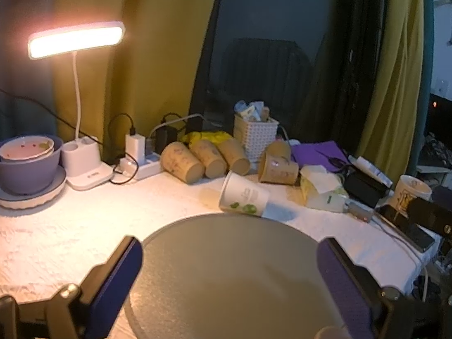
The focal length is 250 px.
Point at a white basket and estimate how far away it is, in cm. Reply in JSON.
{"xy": [255, 134], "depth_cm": 67.3}
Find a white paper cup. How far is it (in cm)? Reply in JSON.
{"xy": [409, 187], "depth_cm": 49.0}
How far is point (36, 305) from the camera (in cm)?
6.2
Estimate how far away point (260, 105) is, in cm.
69.7
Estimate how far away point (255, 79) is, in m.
0.855
